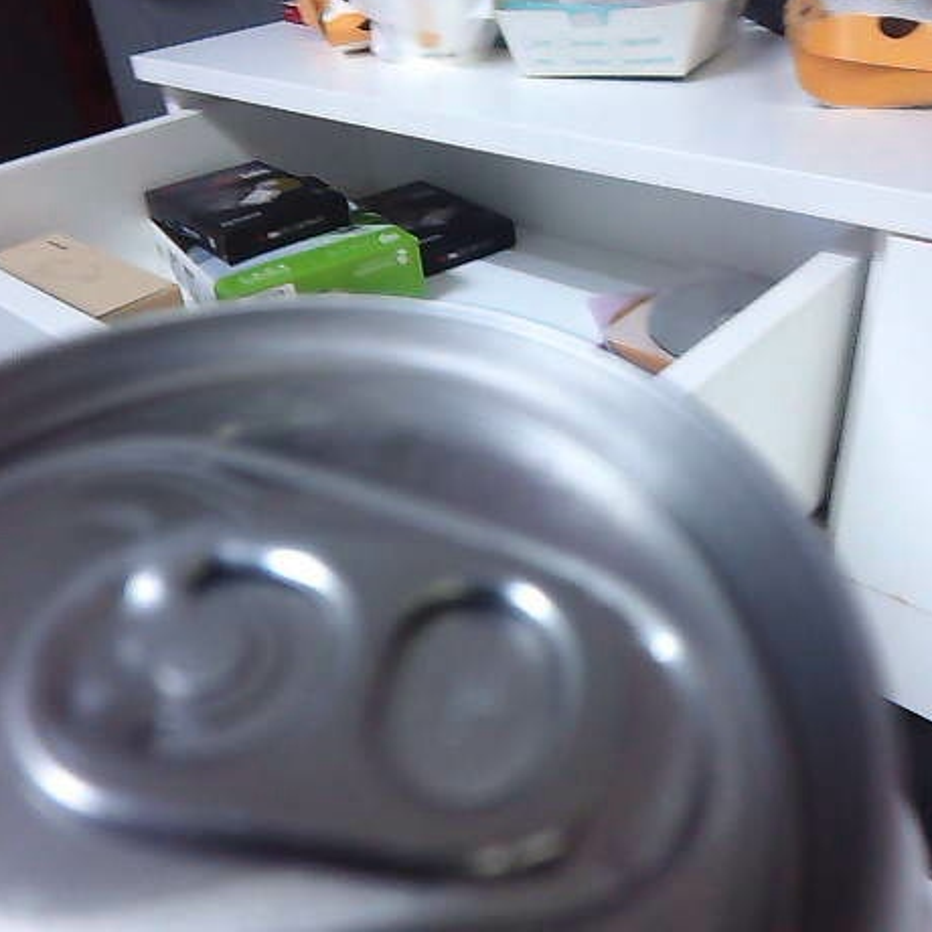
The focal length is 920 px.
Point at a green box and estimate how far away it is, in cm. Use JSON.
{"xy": [371, 258], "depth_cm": 60.2}
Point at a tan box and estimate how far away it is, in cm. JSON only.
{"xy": [94, 282], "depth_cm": 59.4}
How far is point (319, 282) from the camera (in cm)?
58.4
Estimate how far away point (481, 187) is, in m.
0.730
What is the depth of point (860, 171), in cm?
40.5
